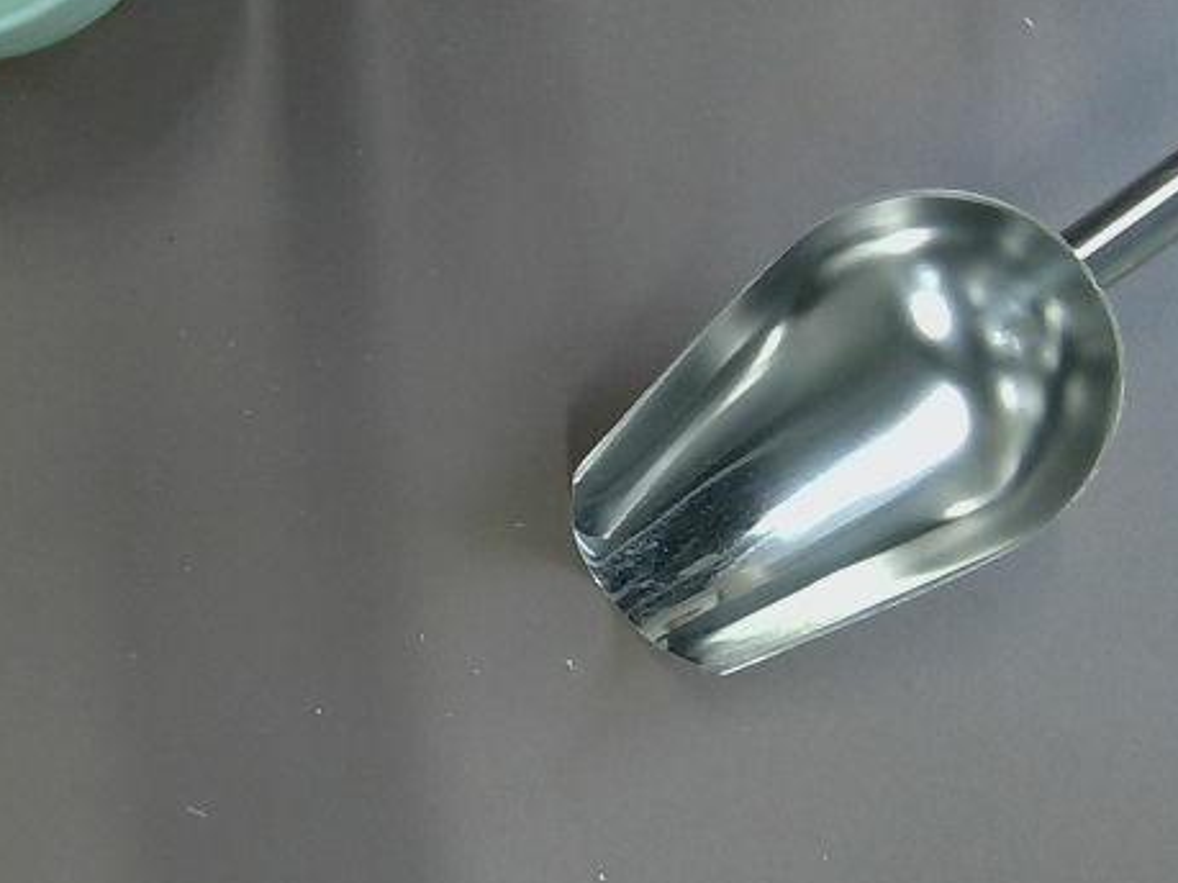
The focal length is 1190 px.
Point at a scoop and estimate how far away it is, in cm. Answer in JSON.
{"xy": [902, 401], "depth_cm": 31.5}
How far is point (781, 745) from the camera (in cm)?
34.3
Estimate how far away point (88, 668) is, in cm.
35.0
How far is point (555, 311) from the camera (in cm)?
34.2
